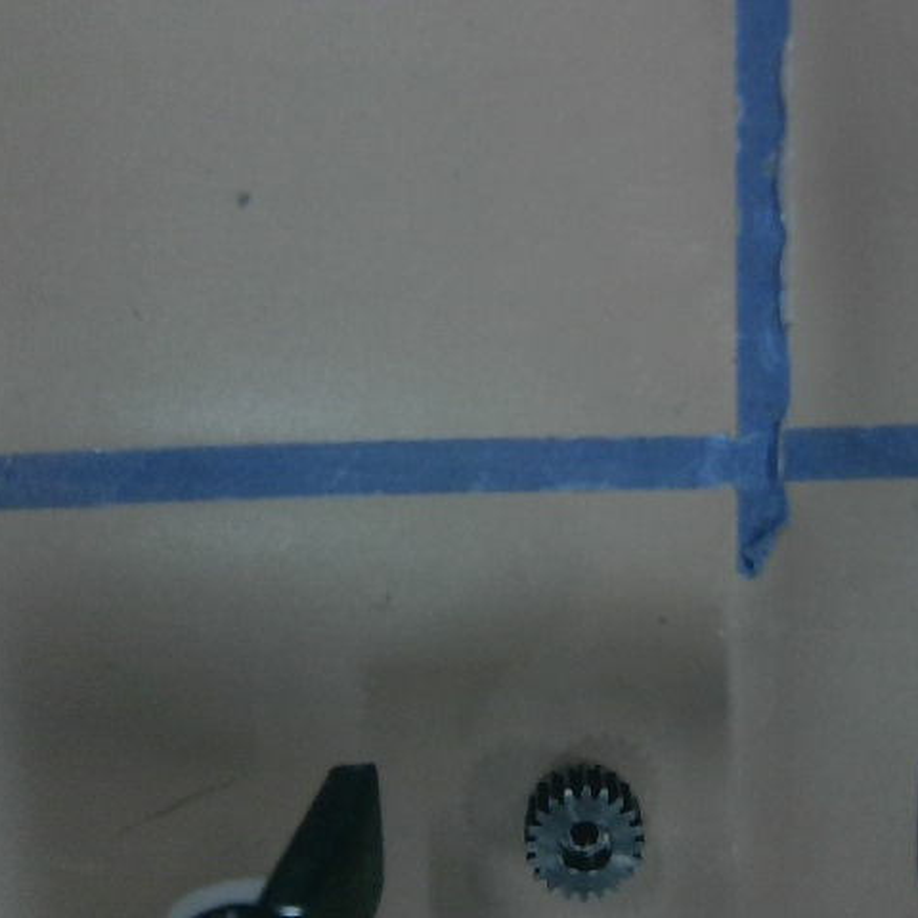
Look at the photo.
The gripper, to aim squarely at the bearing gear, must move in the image down.
